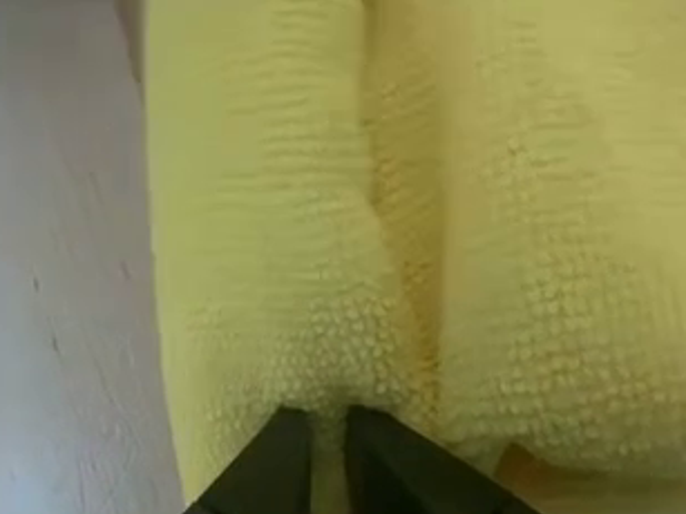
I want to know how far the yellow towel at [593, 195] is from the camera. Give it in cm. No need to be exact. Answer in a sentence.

From where the picture was taken, the yellow towel at [593, 195] is about 9 centimeters away.

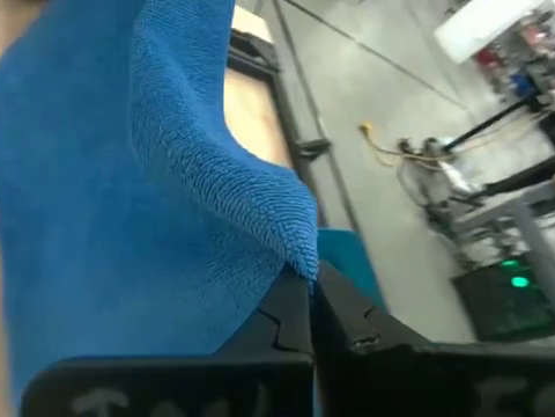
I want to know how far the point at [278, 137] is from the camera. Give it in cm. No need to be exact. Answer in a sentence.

From where the picture was taken, the point at [278, 137] is about 57 centimeters away.

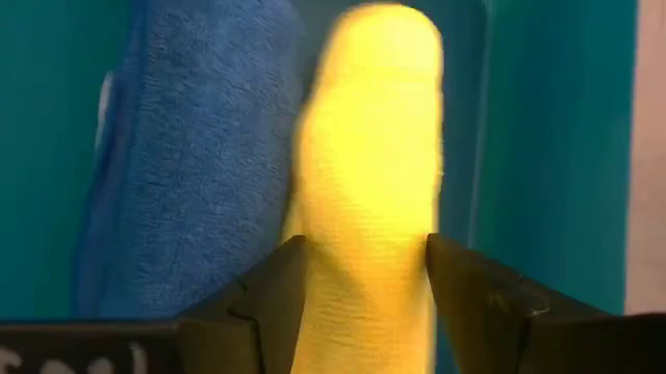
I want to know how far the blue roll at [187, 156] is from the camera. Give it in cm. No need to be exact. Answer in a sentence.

From where the picture was taken, the blue roll at [187, 156] is about 9 centimeters away.

